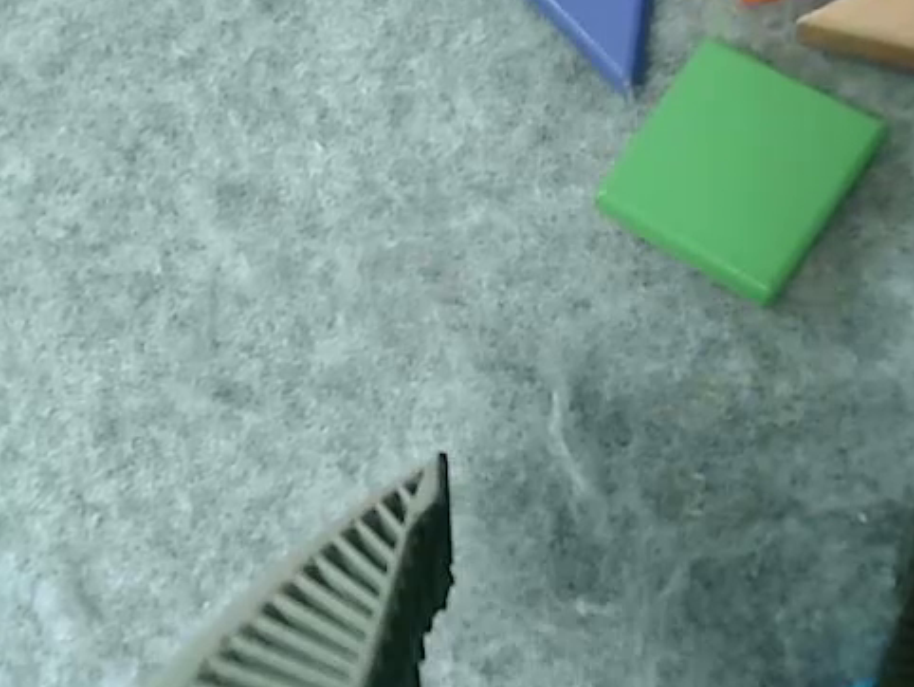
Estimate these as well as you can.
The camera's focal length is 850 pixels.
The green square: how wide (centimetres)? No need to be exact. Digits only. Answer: 3
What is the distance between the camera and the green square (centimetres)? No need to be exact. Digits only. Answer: 14
